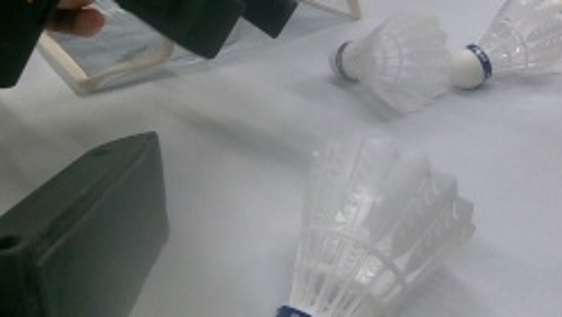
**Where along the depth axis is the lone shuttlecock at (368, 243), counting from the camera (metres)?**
0.151 m.

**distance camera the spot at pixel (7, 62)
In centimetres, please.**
23.7 cm.

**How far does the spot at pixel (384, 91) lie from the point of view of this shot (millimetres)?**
301 mm.

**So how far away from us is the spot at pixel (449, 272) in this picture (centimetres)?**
18.3 cm.

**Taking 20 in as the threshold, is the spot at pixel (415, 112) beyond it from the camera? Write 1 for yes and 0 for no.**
0

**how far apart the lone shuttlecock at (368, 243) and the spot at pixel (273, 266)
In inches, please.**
2.3 in.

